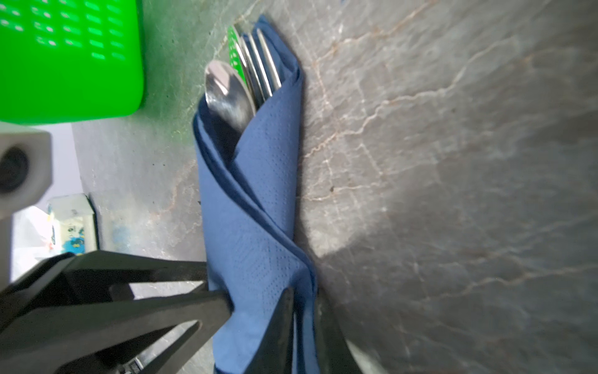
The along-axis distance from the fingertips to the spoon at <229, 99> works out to 4.6 centimeters.
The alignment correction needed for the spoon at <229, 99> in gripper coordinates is 3.4 centimeters to the left and 7.4 centimeters up.
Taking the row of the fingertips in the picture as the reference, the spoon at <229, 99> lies above it.
